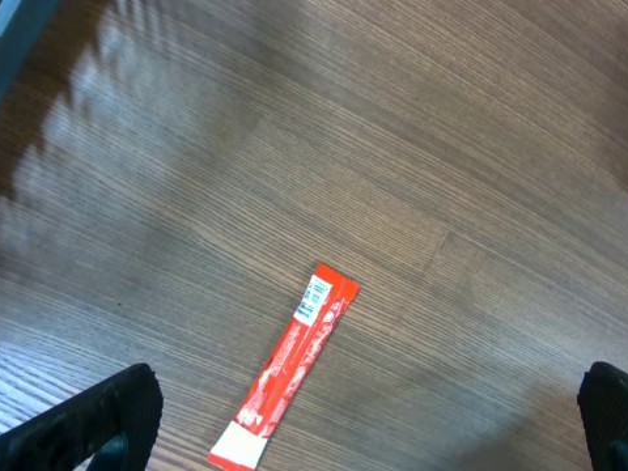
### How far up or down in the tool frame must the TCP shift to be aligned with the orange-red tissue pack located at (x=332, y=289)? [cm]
10.1 cm down

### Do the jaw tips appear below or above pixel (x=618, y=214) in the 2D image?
below

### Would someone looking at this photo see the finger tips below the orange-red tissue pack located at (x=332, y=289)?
yes

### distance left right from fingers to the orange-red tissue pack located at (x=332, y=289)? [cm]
2.9 cm to the left

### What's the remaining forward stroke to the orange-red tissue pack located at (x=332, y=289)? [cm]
19.4 cm

